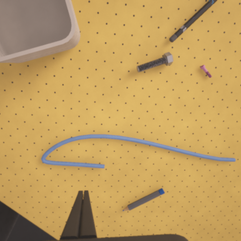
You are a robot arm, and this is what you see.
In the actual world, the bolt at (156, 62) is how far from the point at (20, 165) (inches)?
~10.7 in

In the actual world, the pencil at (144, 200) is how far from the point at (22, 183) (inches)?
~8.8 in

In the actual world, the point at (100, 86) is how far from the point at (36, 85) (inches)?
~3.8 in

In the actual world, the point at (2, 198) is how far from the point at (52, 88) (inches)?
~8.8 in

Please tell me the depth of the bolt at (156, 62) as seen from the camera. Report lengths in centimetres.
About 24.7 cm.

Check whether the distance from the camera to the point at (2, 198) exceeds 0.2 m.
Yes.

